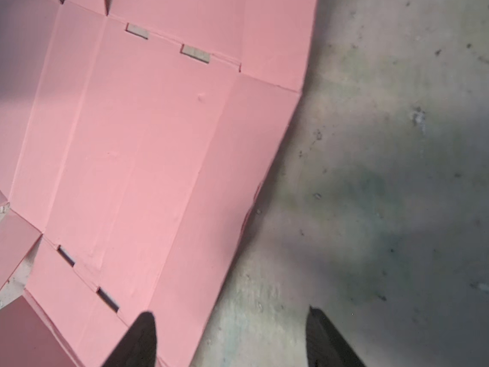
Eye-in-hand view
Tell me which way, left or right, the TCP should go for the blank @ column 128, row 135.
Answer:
left
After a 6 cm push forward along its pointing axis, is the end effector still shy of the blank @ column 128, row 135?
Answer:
Yes
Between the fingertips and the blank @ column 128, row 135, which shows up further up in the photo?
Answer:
The blank @ column 128, row 135
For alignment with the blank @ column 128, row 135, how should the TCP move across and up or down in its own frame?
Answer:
5.6 cm to the left / 2.2 cm up
